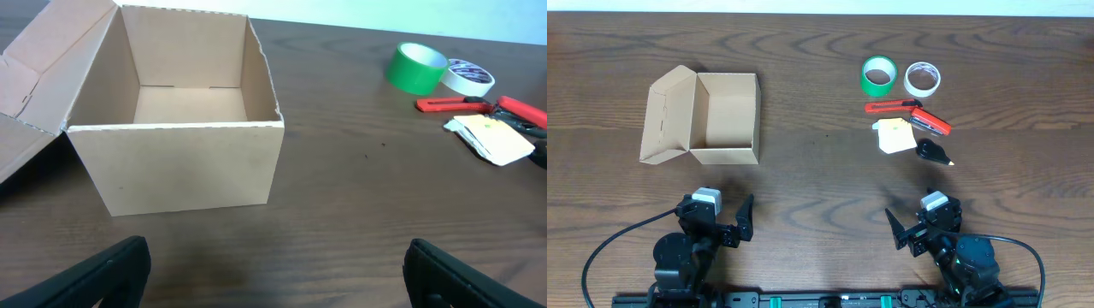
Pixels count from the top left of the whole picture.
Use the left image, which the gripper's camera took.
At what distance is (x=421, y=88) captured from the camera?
449mm

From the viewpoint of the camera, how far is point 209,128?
0.18 m

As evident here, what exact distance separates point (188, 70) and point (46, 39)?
0.15 metres

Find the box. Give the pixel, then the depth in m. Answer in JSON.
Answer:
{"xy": [184, 167], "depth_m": 0.204}

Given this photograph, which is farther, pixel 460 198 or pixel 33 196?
pixel 460 198

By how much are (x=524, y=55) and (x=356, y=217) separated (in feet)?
2.48

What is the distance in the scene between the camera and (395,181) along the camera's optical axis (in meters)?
0.31

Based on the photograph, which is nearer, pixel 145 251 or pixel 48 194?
pixel 145 251

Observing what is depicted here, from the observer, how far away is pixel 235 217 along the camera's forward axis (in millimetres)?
249

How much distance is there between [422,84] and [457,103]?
6.8 centimetres

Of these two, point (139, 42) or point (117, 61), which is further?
point (139, 42)

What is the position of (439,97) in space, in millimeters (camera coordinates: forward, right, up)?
(461, 272, 94)

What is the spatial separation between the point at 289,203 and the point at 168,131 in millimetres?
138

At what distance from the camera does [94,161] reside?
18.3cm

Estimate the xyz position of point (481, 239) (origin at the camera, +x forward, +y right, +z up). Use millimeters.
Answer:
(276, 205, -86)

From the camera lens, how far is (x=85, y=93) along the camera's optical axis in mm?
193

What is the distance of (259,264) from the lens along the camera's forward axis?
0.734 feet

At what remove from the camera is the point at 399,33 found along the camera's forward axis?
645 mm
